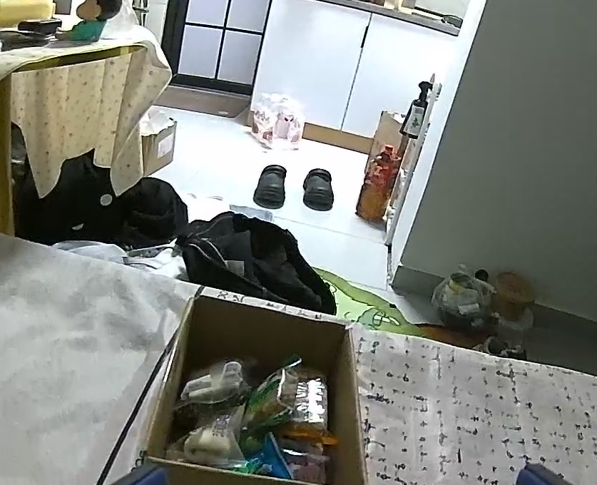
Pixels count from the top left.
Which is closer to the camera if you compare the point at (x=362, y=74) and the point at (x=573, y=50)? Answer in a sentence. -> It looks like the point at (x=573, y=50) is nearer.
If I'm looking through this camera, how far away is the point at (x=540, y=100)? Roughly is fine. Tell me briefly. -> About 133 centimeters.
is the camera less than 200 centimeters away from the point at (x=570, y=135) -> yes
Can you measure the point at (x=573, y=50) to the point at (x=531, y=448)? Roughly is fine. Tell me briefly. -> Estimated: 116 centimeters.
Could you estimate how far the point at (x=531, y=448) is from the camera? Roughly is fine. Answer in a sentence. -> Its depth is about 51 centimeters.
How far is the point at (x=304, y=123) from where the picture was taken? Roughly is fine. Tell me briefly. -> Around 269 centimeters.
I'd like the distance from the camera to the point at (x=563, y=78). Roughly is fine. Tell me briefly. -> 129 centimeters from the camera.
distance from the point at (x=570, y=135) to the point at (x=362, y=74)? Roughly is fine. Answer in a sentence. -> The distance is about 138 centimeters.
